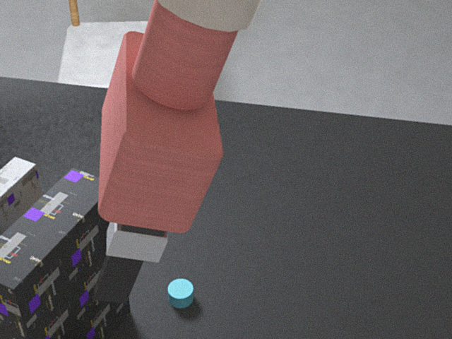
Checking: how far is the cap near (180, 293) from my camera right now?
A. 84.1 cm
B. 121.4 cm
A
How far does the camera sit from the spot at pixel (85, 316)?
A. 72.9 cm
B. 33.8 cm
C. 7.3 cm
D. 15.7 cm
A
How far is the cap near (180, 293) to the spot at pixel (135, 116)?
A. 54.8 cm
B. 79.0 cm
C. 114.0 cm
A
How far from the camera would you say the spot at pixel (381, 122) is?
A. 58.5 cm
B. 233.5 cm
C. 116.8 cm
C
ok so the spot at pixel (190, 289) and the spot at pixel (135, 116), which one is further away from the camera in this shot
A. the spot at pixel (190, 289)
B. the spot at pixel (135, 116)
A
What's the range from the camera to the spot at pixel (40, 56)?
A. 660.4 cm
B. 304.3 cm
B
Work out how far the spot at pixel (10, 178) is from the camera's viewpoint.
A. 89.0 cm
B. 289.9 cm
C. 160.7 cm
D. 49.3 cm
A
